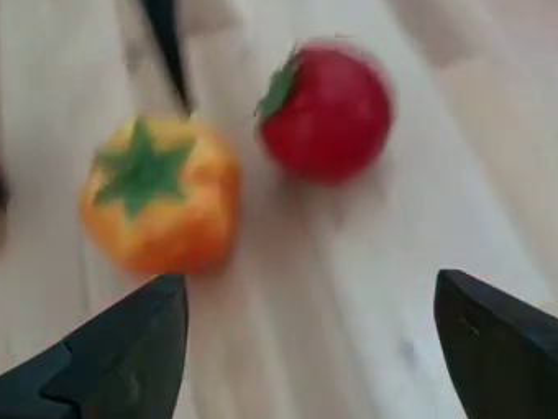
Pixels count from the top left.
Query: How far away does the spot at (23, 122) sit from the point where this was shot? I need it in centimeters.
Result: 34.4
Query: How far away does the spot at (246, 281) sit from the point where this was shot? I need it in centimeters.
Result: 27.5
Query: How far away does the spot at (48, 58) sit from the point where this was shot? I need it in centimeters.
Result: 36.8
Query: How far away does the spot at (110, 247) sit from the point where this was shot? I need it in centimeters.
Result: 24.4
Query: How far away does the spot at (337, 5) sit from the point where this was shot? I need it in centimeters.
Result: 35.5
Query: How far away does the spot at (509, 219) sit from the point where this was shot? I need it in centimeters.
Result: 27.3
